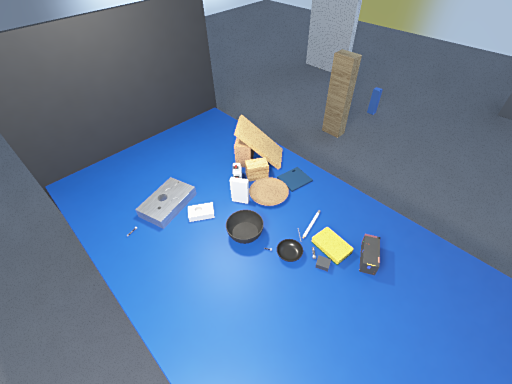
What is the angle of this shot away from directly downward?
Around 44 deg.
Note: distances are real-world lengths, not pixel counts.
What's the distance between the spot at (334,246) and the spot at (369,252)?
Around 10.5 cm.
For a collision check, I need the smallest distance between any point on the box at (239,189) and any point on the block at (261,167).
Around 9.8 cm.
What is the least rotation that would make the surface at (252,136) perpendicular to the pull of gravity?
Around 43 deg.
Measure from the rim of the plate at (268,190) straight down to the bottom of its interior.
Around 1.5 cm.
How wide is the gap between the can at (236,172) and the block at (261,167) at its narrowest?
Around 1.7 cm.
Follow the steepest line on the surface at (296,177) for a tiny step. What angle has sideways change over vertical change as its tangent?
Around 90 deg.
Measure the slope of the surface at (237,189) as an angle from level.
Around 90 deg.
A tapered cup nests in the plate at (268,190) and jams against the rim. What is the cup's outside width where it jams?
Around 14.9 cm.
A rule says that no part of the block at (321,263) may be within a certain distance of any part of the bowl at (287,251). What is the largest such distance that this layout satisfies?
Around 4.7 cm.
